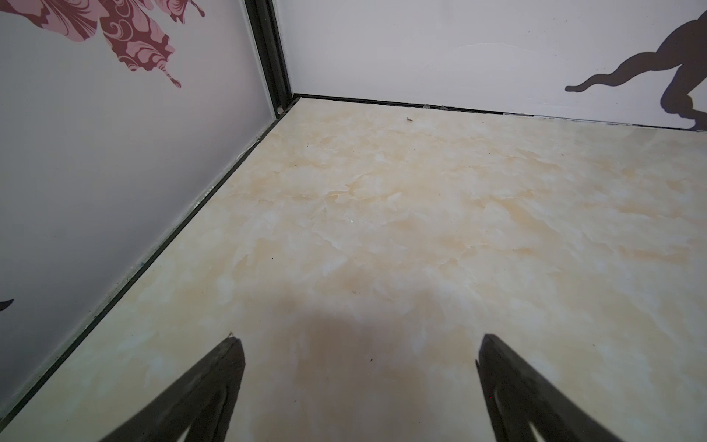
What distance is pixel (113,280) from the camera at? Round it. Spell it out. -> twenty-four centimetres
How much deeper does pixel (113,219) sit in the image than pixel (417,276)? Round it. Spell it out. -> four centimetres
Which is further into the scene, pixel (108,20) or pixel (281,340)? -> pixel (108,20)
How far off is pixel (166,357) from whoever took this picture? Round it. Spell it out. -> sixteen centimetres
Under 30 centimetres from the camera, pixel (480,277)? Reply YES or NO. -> YES
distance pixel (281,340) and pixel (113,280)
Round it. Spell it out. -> twenty centimetres
